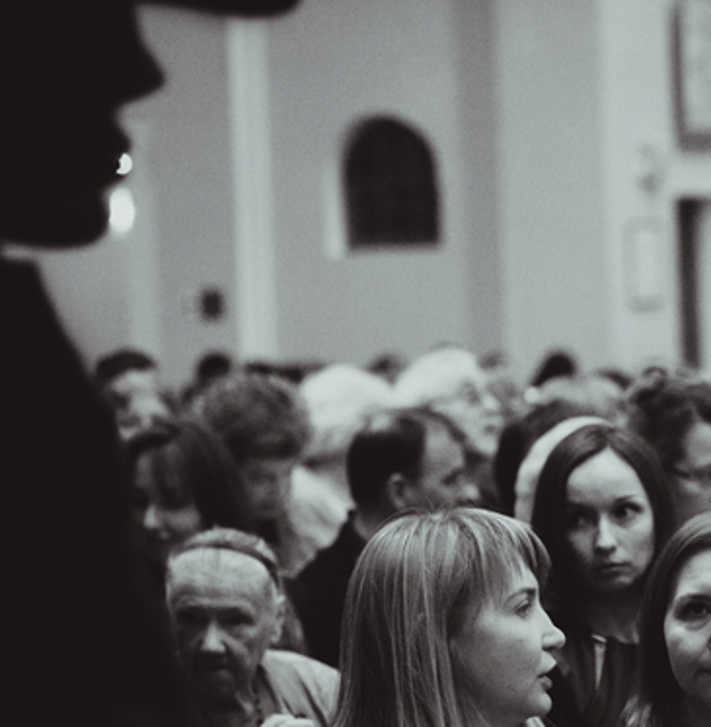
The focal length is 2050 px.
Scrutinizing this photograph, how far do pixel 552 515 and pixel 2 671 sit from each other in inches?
157

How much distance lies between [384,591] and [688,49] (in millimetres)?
19052

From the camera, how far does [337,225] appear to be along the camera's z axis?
22.5m

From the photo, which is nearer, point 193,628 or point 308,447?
point 193,628

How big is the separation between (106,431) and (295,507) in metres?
6.26

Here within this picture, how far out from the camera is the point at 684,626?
354 cm

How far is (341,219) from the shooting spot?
2253 cm

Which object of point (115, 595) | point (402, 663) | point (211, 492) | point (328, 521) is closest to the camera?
point (115, 595)

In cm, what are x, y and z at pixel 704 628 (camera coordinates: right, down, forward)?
(60, 46, 352)

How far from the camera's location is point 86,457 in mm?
713

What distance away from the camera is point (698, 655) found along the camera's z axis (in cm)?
350

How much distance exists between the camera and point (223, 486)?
5677 millimetres

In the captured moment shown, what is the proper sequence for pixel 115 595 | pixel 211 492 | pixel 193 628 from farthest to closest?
pixel 211 492 > pixel 193 628 > pixel 115 595

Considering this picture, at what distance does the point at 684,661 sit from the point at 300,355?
19121mm

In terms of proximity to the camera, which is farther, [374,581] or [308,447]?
[308,447]

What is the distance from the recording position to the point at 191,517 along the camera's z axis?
18.5ft

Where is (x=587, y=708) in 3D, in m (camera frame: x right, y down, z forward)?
(0.48, 0.71, 4.22)

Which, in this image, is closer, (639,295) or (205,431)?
(205,431)

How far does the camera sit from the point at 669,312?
21335 mm

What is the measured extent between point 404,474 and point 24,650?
17.0ft

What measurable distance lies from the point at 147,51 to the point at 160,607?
0.66 feet

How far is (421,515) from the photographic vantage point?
326 centimetres

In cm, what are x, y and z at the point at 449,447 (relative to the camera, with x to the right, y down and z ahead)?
(27, 25, 600)
